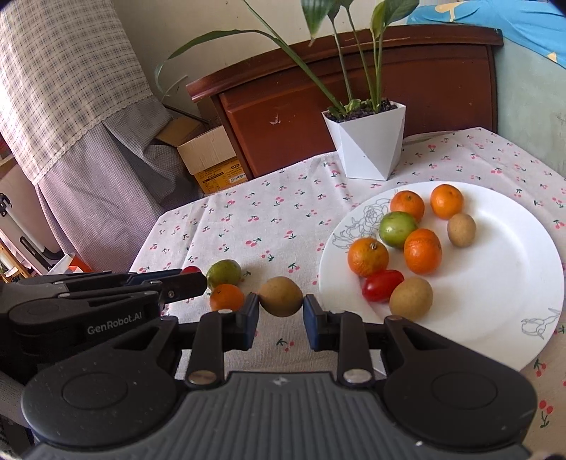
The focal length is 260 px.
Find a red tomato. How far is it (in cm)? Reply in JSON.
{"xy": [383, 285], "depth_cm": 16.4}
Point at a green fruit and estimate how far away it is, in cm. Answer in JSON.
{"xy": [224, 274], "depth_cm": 22.2}
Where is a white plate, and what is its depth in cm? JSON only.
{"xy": [495, 283], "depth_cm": 14.0}
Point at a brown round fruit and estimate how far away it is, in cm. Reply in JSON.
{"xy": [280, 296], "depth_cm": 13.9}
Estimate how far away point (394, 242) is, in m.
0.19
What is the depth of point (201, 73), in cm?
63.0
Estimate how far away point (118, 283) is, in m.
0.18
